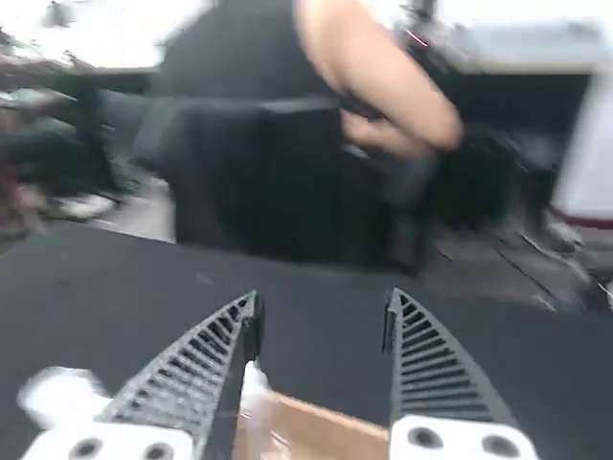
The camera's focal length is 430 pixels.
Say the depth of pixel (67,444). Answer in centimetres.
About 7.3cm
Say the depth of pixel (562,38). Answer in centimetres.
About 130.4cm
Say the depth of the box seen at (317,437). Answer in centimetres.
About 32.9cm
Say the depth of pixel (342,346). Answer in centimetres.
About 42.8cm
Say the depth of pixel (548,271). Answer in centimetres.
About 139.1cm
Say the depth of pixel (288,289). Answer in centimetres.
About 49.5cm
